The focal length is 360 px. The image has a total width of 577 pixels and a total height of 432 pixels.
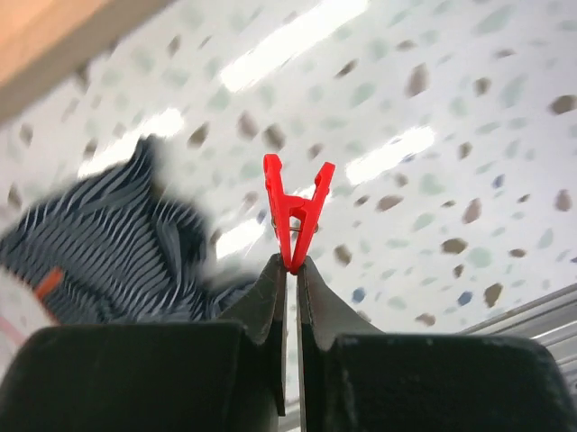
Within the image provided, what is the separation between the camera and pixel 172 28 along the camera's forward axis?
256mm

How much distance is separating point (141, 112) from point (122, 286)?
0.151 metres

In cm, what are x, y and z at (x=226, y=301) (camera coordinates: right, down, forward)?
(-6.0, 7.0, 30.9)

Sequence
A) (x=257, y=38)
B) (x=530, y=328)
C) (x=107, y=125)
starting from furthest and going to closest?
(x=530, y=328)
(x=107, y=125)
(x=257, y=38)

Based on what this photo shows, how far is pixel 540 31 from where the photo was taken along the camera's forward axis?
250 mm

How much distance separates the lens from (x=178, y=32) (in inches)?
10.12

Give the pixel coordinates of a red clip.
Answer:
(296, 211)

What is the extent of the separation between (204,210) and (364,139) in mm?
147

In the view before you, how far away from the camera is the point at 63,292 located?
32.4cm

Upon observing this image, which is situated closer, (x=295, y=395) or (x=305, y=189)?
(x=305, y=189)

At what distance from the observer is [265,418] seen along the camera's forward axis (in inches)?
2.59

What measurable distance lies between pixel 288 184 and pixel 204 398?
271 millimetres

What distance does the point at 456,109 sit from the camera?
271 millimetres

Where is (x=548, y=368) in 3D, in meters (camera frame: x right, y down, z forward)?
(0.022, 0.013, 0.031)

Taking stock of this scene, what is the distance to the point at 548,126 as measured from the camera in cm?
27.4

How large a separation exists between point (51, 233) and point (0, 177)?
6.2 centimetres

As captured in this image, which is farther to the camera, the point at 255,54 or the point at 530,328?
the point at 530,328

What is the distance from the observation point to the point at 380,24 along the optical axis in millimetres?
251
